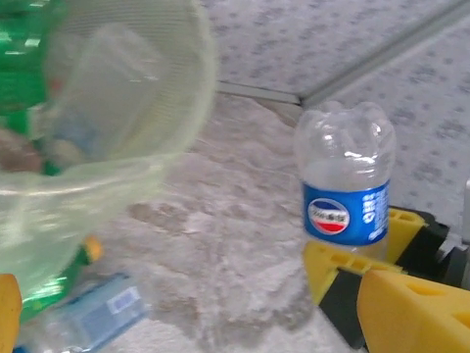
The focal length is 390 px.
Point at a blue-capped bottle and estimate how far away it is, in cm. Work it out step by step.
Position in the image: (344, 144)
Edge pixels: (345, 108), (345, 246)
Apparent size = 246 - 108 = 138 px
Physical size: about 9.3 cm
Depth = focal length * physical size / apparent size = 390 * 9.3 / 138 = 26.3 cm
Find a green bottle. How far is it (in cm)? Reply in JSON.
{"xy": [13, 17], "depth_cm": 25.9}
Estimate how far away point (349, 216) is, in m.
0.250
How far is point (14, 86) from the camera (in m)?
0.272
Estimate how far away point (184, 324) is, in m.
0.496
